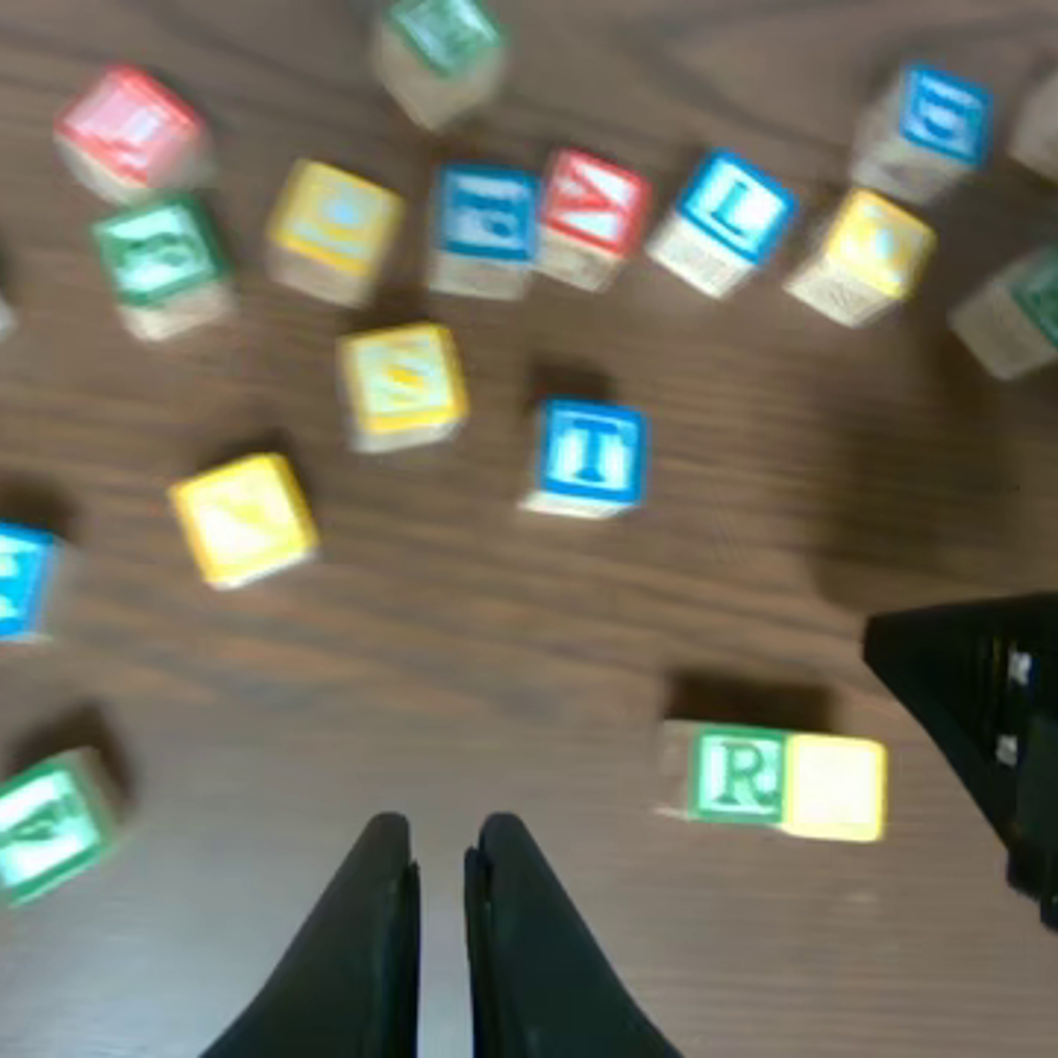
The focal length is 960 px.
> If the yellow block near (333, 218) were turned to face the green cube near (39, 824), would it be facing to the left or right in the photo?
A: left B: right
A
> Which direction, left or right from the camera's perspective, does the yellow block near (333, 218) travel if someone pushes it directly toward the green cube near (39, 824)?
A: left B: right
A
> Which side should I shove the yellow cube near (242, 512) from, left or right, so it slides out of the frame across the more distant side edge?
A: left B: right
A
